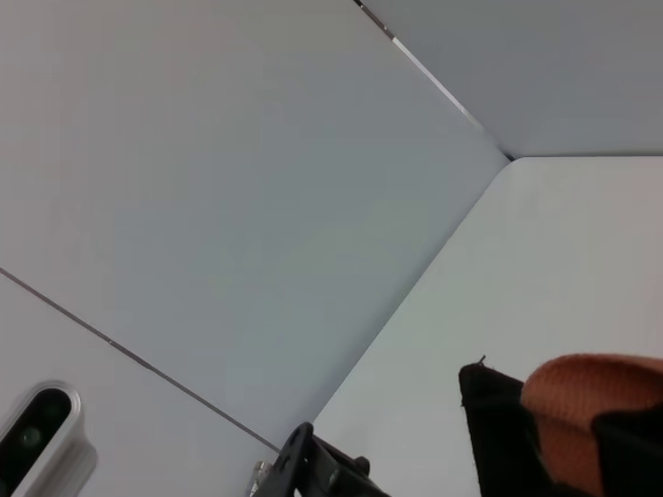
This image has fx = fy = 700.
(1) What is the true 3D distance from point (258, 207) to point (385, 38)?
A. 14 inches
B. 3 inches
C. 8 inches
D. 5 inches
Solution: C
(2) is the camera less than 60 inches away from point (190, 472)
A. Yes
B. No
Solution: A
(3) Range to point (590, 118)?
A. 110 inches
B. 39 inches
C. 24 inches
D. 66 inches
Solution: C
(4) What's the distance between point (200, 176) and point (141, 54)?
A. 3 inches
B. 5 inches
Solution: B
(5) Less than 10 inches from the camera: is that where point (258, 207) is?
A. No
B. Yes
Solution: A
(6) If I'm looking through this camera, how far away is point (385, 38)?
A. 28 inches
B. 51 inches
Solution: A
